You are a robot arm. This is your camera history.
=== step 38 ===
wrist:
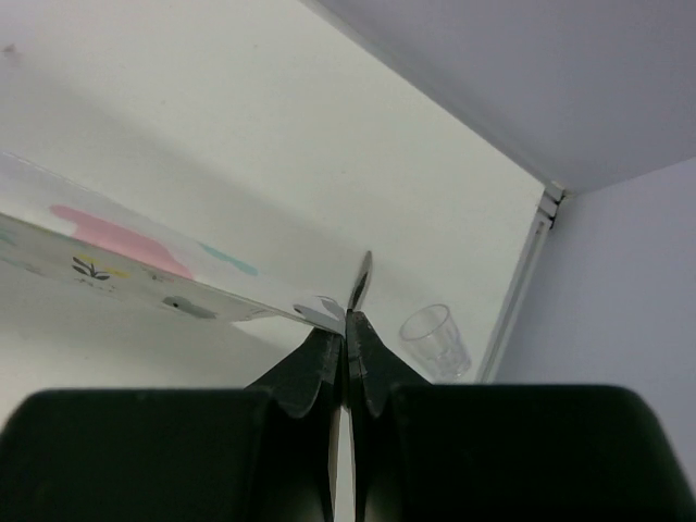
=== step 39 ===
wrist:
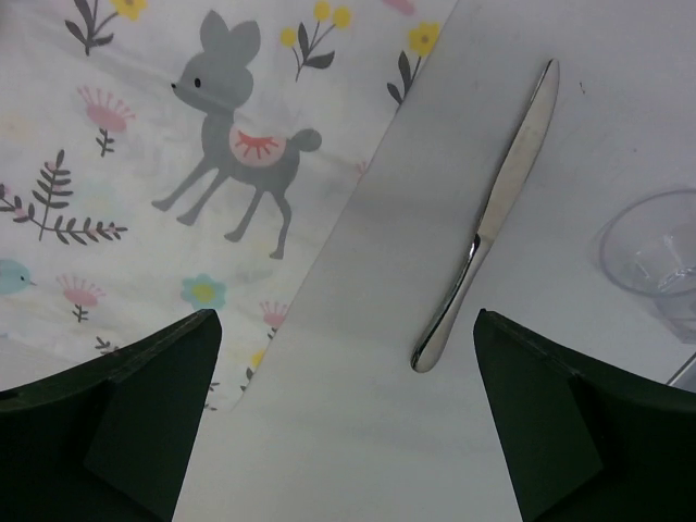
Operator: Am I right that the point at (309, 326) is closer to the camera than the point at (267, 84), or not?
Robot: no
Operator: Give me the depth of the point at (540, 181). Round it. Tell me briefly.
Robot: Approximately 9 inches.
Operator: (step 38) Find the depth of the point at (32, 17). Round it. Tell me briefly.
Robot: 17 inches or so.
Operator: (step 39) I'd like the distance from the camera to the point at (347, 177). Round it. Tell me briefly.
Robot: Around 9 inches.
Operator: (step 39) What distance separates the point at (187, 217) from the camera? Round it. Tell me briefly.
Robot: That's 9 inches.
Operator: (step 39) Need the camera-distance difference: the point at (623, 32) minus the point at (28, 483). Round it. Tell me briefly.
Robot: About 5 inches.
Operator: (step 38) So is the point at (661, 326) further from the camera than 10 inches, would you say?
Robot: yes
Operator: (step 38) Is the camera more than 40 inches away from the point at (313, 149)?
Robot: no
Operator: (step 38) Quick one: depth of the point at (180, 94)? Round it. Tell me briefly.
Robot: 18 inches.
